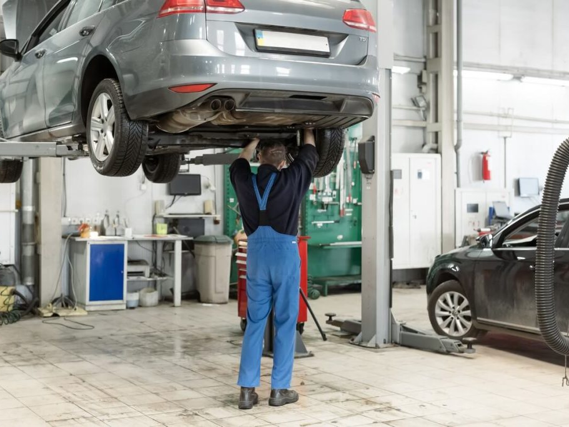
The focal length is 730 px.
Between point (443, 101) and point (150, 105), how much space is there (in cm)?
917

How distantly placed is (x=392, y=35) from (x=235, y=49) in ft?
12.5

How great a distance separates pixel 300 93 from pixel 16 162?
3771mm

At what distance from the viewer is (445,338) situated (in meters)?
6.90

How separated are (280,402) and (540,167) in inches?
403

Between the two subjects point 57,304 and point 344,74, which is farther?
point 57,304

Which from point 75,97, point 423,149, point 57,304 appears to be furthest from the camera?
point 423,149

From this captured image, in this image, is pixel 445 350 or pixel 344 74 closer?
pixel 344 74

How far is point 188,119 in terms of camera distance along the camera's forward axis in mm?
4014

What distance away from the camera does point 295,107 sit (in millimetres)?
3961

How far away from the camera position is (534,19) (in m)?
13.6

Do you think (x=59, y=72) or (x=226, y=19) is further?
(x=59, y=72)

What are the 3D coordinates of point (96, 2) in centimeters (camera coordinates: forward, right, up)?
(468, -121, 135)

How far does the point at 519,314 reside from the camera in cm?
638

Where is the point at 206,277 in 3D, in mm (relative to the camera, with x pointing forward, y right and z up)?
(10301, -1104, -901)

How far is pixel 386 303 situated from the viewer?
283 inches

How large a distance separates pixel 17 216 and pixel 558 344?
7616mm

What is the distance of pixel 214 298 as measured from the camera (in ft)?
33.7

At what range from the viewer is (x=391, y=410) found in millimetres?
4979

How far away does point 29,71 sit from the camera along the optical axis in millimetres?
5469

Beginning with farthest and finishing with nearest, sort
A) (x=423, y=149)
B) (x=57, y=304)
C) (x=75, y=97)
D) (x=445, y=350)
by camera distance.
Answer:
(x=423, y=149), (x=57, y=304), (x=445, y=350), (x=75, y=97)

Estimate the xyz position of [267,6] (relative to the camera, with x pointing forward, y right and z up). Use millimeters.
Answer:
(3773, -87, 1071)

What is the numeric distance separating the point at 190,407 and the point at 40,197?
5292 millimetres
